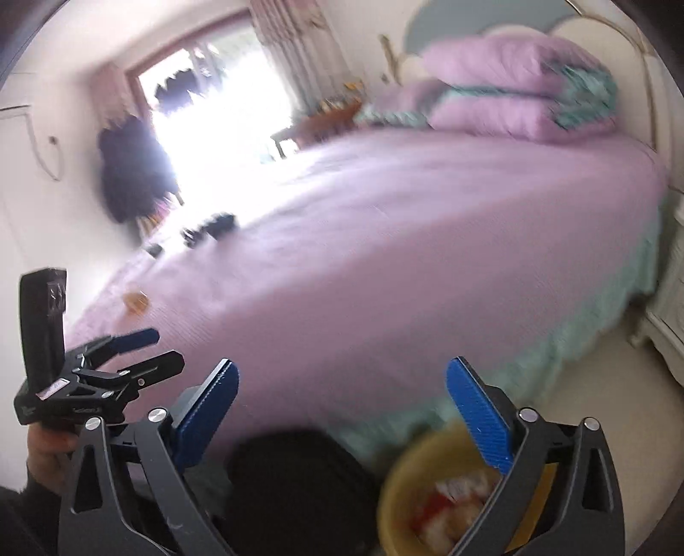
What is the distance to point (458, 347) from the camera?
23.1 centimetres

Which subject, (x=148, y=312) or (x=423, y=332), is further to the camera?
(x=148, y=312)

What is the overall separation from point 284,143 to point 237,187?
4.277 feet

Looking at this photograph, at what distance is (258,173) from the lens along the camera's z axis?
1256 millimetres

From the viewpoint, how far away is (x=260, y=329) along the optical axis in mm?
247

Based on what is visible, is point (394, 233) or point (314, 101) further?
point (314, 101)

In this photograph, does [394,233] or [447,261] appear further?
[394,233]

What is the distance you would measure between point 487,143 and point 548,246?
0.442 m

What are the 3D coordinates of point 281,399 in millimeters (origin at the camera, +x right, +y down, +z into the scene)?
(-53, 100, 216)

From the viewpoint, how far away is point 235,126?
2.249 meters

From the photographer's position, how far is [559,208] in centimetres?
24.4

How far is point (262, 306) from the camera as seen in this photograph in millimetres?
266

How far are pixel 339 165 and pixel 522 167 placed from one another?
1.746ft

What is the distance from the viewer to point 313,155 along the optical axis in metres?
1.125

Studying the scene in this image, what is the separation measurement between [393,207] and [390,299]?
172mm

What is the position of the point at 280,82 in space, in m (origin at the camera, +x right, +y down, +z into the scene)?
(-0.596, -2.004, 1.947)

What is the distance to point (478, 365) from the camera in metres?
0.250

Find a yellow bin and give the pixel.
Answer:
(431, 491)
